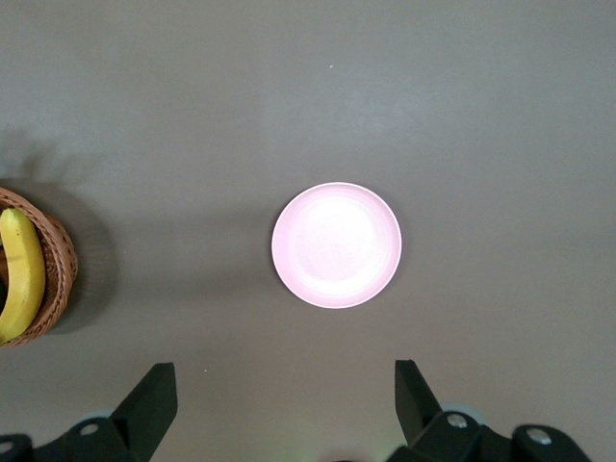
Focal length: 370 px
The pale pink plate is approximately 19.8 centimeters in width.
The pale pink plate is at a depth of 58.3 centimeters.
